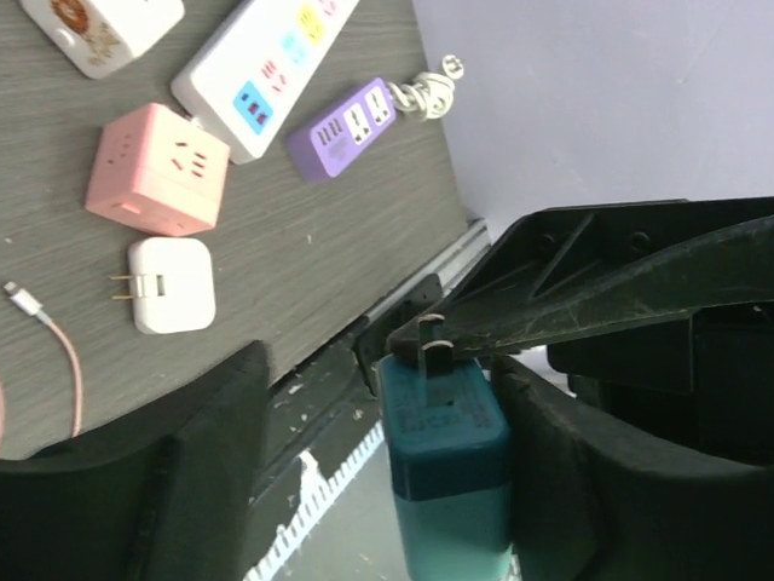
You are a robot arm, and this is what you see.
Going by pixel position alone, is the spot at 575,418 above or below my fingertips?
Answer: below
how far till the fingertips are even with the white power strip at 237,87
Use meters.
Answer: ~0.295m
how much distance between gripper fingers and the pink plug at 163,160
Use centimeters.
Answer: ~22.7cm
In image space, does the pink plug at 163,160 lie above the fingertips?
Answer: yes
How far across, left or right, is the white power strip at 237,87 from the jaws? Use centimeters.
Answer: 11.2cm left
